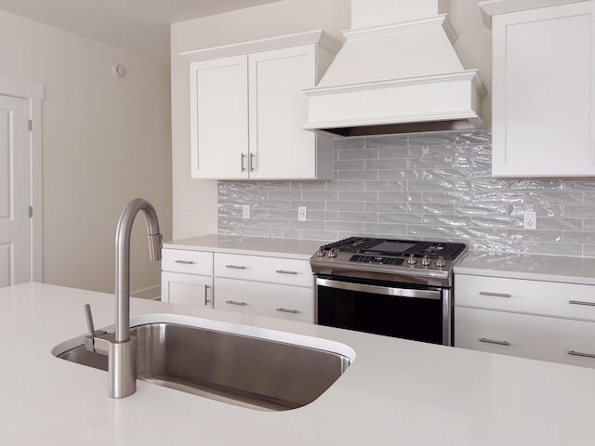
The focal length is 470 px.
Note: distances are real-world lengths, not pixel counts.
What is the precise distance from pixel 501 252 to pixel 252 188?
6.20ft

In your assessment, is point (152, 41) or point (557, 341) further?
point (152, 41)

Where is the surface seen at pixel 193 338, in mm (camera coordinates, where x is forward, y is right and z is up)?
(1463, -325, -363)

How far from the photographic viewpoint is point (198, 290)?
3.21m

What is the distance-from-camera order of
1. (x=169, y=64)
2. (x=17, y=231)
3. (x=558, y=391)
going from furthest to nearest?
1. (x=169, y=64)
2. (x=17, y=231)
3. (x=558, y=391)

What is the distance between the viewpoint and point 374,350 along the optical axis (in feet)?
3.95

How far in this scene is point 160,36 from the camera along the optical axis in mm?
4391

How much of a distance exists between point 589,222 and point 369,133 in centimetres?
140

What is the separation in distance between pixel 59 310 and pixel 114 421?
0.88 meters

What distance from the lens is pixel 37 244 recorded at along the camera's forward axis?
13.2ft

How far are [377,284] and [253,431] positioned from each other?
1771mm

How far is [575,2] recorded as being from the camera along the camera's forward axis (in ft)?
7.61

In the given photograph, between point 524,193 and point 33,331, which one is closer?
point 33,331

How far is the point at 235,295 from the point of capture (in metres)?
3.08

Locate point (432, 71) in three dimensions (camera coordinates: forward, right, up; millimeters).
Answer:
(2502, 726, 815)

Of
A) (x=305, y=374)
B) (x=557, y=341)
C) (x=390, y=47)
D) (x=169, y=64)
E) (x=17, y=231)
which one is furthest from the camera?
(x=169, y=64)

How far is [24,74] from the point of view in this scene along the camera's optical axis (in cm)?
388

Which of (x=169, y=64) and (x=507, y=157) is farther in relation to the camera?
(x=169, y=64)

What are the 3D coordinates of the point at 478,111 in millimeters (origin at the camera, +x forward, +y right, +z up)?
(2684, 1040, 639)

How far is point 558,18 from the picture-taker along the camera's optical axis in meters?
2.36

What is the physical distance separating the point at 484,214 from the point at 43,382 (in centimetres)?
260

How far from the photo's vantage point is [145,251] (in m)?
5.19

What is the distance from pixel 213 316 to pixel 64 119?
11.6ft
